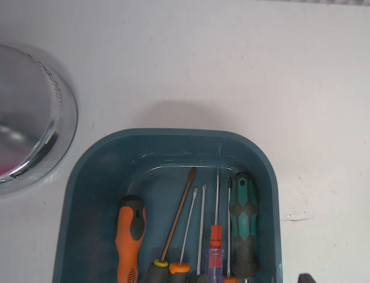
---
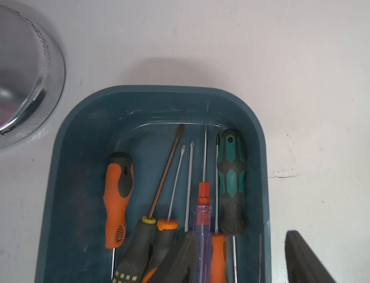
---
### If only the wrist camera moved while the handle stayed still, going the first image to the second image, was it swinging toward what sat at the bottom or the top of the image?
the bottom

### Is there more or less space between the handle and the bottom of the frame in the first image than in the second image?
less

